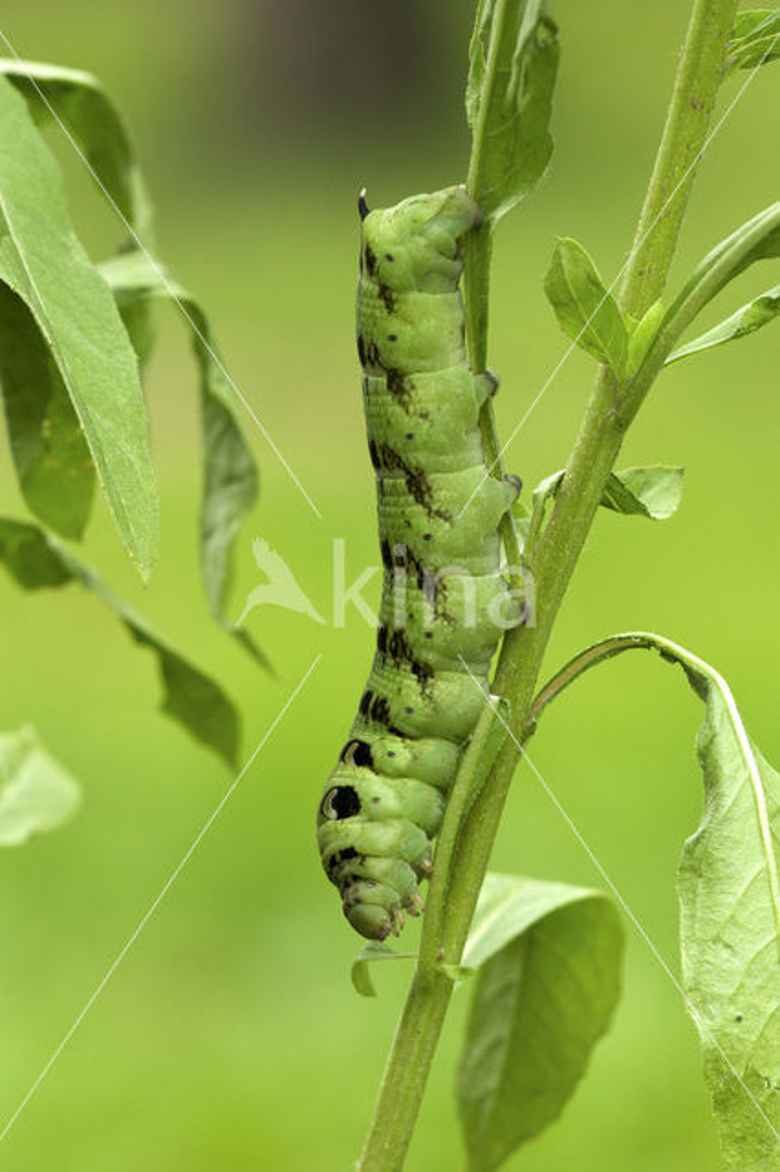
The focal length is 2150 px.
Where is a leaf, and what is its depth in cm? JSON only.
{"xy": [218, 431], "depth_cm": 22.3}
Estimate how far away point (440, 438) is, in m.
0.188
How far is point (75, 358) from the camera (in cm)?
15.9
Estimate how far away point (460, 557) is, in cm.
18.3
